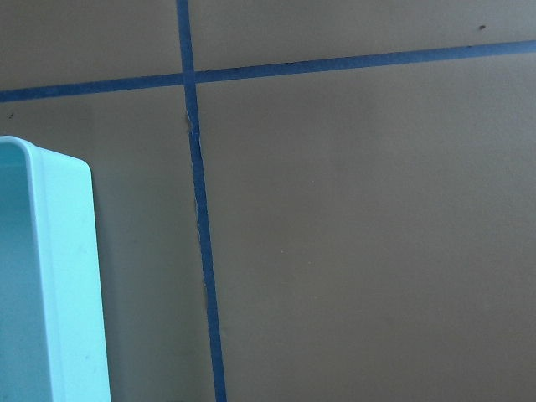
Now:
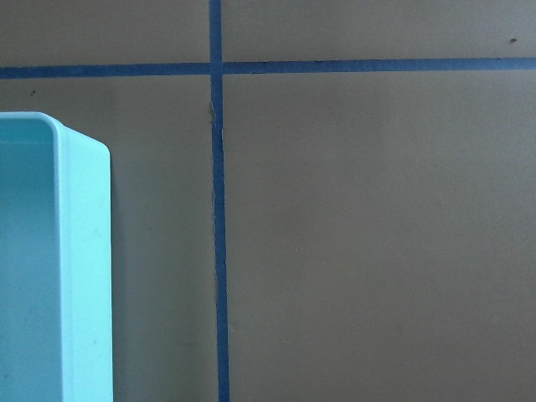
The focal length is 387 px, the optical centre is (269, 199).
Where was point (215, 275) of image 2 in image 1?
[204, 283]
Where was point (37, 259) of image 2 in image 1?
[26, 279]
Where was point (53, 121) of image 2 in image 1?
[24, 143]
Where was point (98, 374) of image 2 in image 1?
[93, 389]
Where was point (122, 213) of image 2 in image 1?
[107, 228]
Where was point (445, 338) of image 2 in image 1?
[437, 329]
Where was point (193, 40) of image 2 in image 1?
[164, 52]
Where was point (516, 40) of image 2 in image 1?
[485, 27]
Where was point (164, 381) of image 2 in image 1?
[161, 391]
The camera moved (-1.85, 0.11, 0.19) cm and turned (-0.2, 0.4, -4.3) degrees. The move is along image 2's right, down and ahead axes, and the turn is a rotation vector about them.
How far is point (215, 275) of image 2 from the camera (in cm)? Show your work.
Same point in image 1: (204, 283)
Lens distortion: small
Corrected for the turn = (204, 283) rotated by (0.2, -0.4, 4.3) degrees = (195, 276)
Disparity in x = 195 − 215 = -20 px
Pixels from centre = 195 − 269 = -74 px
Depth = (focal length × move right − pixels from centre × move ahead) ÷ disparity = (387 × (-1.85) − (-74) × 0.19) ÷ (-20) = (-715.95 − (-14.06)) ÷ (-20) = -701.89 ÷ (-20) = 35.1 cm
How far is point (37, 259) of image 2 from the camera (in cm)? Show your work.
Same point in image 1: (26, 279)
Lens distortion: small
Corrected for the turn = (26, 279) rotated by (0.2, -0.4, 4.3) degrees = (17, 259)
Disparity in x = 17 − 37 = -20 px
Pixels from centre = 17 − 269 = -252 px
Depth = (focal length × move right − pixels from centre × move ahead) ÷ disparity = (387 × (-1.85) − (-252) × 0.19) ÷ (-20) = (-715.95 − (-47.88)) ÷ (-20) = -668.07 ÷ (-20) = 33.4 cm
